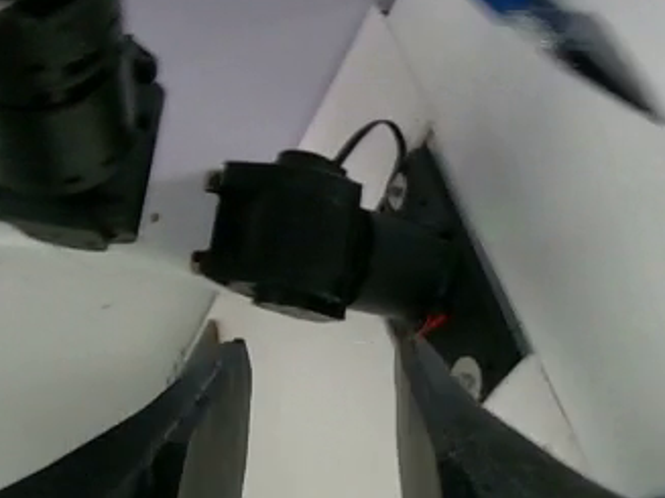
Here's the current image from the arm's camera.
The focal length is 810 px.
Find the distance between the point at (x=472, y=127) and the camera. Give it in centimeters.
I'd say 51.8 cm.
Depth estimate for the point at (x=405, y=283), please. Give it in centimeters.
Estimated at 46.5 cm.
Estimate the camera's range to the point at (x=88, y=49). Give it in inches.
8.9 in from the camera.
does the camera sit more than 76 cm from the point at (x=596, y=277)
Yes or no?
No.
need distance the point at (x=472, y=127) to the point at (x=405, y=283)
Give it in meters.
roughly 0.122 m
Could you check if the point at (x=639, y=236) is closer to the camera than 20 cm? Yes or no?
No.
